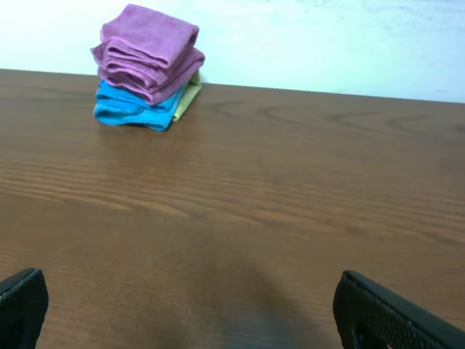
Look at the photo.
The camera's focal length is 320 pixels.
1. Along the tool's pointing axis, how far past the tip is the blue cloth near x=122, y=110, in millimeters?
~376 millimeters
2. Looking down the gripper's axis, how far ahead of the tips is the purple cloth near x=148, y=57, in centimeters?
~35.8 centimeters
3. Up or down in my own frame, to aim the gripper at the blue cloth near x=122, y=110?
down
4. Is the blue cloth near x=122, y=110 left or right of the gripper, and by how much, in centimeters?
9.5 centimeters to the left
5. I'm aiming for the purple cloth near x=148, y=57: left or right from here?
left
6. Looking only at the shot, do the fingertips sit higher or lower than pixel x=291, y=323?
higher
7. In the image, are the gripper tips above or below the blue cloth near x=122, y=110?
below
